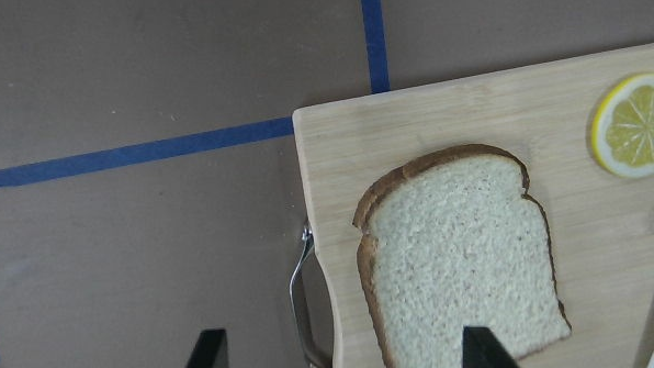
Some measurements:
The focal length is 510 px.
Along the direction of approach, how far does the bread lie ahead of the tips?
Answer: Approx. 4.5 inches
Looking at the image, does the bread sit to the right of the end effector?
Answer: Yes
